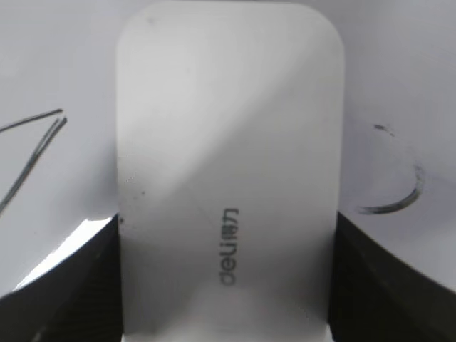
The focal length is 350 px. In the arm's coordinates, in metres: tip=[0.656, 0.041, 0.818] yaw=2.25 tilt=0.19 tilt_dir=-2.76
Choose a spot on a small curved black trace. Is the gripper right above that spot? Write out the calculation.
Small curved black trace: pixel (398, 206)
Spot straight below the gripper: (226, 231)
Gap right in the picture ≈ 0.072 m
Gap up in the picture ≈ 0.000 m
Picture right, in the arm's axes = (cos(yaw), sin(yaw)) = (cos(2.25), sin(2.25)) = (-0.628, 0.778)
Picture up, in the arm's axes = (-sin(yaw), cos(yaw)) = (-0.778, -0.628)
Move = gap right × picture right + gap up × picture up = 0.072 × (-0.628, 0.778) + 0.000 × (-0.778, -0.628) = (-0.045, 0.056) m
Target = tip + move = (0.656, 0.041) + (-0.045, 0.056) = (0.611, 0.097) m
Distance to move = √((-0.045)² + 0.056²) = 0.072 m
Lined up (within 0.02 m)? 0.072 ≥ 0.02, so no
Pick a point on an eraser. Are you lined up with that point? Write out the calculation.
Eraser: pixel (226, 142)
Spot straight below the gripper: (226, 231)
Gap right in the picture ≈ -0.001 m
Gap up in the picture ≈ 0.035 m
Picture right, in the arm's axes = (cos(yaw), sin(yaw)) = (cos(2.25), sin(2.25)) = (-0.628, 0.778)
Picture up, in the arm's axes = (-sin(yaw), cos(yaw)) = (-0.778, -0.628)
Move = gap right × picture right + gap up × picture up = -0.001 × (-0.628, 0.778) + 0.035 × (-0.778, -0.628) = (-0.027, -0.023) m
Target = tip + move = (0.656, 0.041) + (-0.027, -0.023) = (0.629, 0.018) m
Distance to move = √((-0.027)² + (-0.023)²) = 0.035 m
Lined up (within 0.02 m)? 0.035 ≥ 0.02, so no
